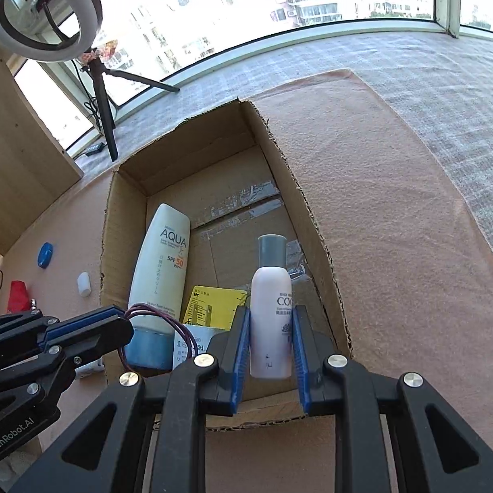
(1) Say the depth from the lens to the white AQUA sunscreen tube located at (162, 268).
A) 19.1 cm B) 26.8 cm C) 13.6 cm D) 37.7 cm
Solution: A
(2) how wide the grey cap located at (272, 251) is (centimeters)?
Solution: 1.4 cm.
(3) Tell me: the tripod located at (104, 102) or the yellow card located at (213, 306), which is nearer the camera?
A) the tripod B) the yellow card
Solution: B
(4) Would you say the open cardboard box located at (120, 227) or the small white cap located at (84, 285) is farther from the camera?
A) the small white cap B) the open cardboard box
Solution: A
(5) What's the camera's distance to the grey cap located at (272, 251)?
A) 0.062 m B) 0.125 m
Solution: B
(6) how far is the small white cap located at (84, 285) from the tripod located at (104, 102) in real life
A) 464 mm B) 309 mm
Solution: B
